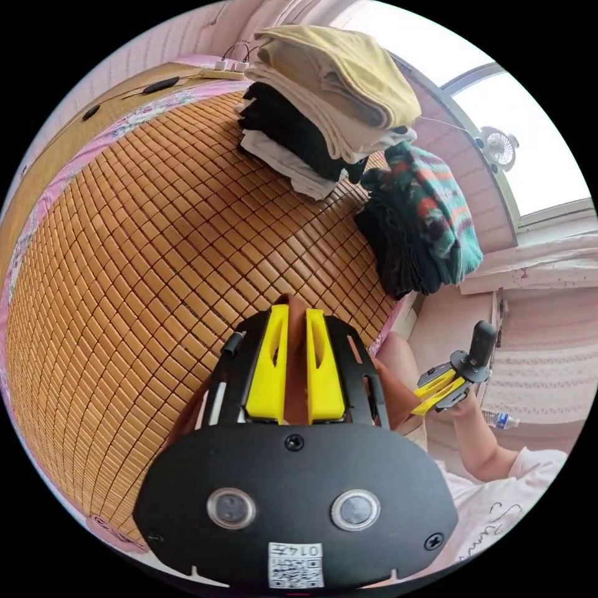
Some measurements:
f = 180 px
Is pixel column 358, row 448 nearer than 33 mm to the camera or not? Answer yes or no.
no
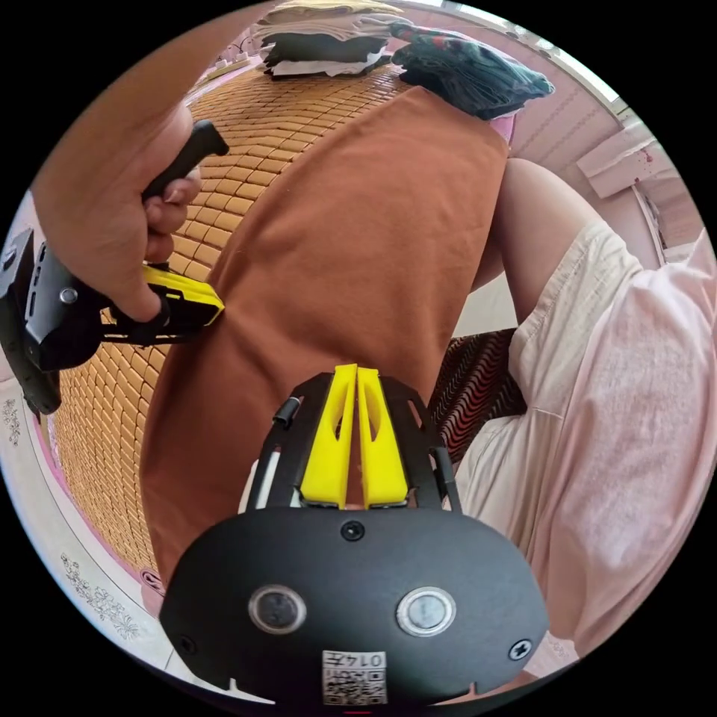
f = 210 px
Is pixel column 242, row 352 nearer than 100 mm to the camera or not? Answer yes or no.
no
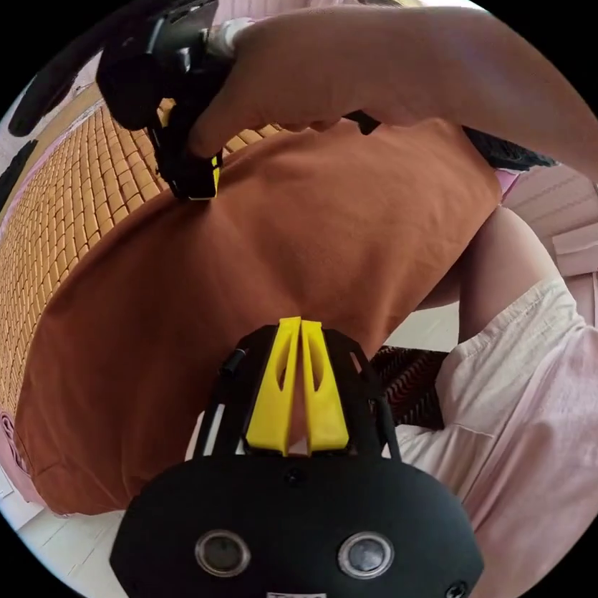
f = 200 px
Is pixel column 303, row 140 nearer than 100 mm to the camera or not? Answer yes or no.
no
